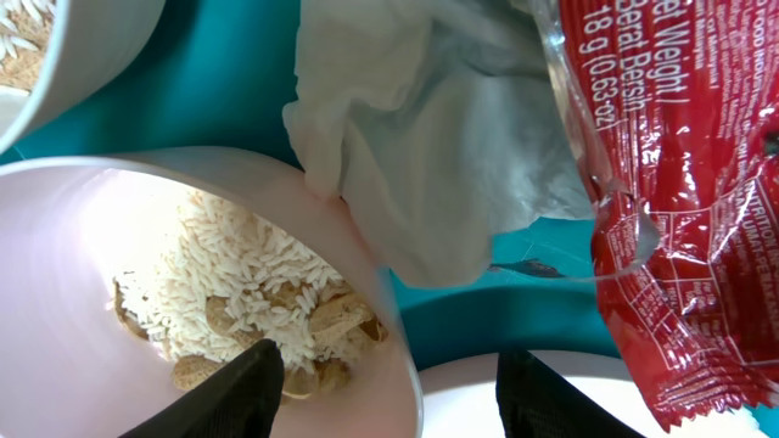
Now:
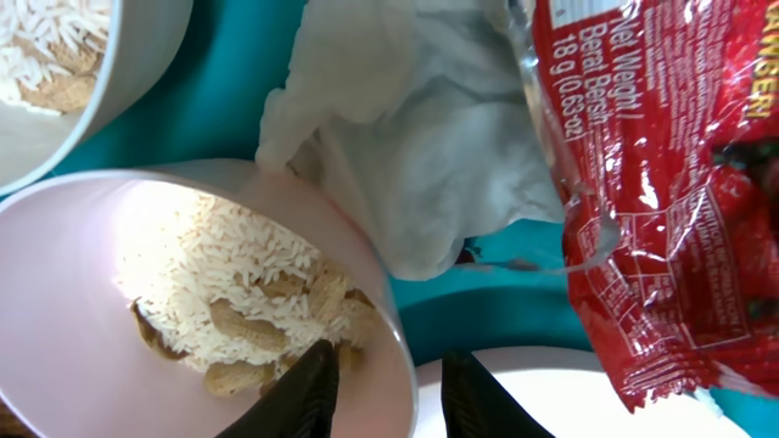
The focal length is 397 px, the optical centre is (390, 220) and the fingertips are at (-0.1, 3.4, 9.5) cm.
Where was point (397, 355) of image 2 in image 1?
[398, 362]
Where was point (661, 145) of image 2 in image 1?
[708, 133]
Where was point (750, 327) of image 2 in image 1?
out of view
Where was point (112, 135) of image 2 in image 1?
[88, 118]
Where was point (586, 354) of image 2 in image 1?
[610, 360]
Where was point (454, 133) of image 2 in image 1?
[470, 118]
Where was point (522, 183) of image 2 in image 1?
[543, 173]
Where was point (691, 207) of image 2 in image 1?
[738, 203]
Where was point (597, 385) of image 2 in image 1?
[618, 393]
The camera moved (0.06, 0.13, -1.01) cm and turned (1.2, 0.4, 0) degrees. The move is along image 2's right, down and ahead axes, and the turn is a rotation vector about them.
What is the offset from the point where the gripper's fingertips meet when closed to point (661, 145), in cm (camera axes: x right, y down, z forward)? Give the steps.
In image 1: (708, 133)
Lens distortion: small
Corrected for the turn = (708, 133) rotated by (-1.2, -0.4, 0) degrees = (702, 142)
Shift in x = 702 − 661 = 41 px
Pixels from centre = 702 − 390 = 312 px
Depth = (focal length × move right − pixels from centre × move ahead) ÷ shift = (397 × 0.06 − 312 × (-1.01)) ÷ 41 = (23.82 − (-315.12)) ÷ 41 = 338.94 ÷ 41 = 8.3 cm
Right of the camera = (x − centre x) × depth ÷ focal length = (661 − 390) × 8.3 ÷ 397 = 5.7 cm
Down from the camera = (y − centre y) × depth ÷ focal length = (145 − 220) × 8.3 ÷ 397 = -1.6 cm
Offset = (right, down, depth) − fingertips = (5.7, -1.6, 8.3) − (-0.1, 3.4, 9.5) = (5.8, -5.0, -1.2) cm
Between the fingers? no
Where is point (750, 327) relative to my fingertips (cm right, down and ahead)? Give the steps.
In image 1: out of view, so can't triangulate
Depth ≈ 7.7 cm
Right of the camera = (x − centre x) × depth ÷ focal length = (750 − 390) × 7.7 ÷ 397 = 7.0 cm
Down from the camera = (y − centre y) × depth ÷ focal length = (327 − 220) × 7.7 ÷ 397 = 2.1 cm
Offset = (right, down, depth) − fingertips = (7.0, 2.1, 7.7) − (-0.1, 3.4, 9.5) = (7.1, -1.3, -1.8) cm
Between the fingers? no
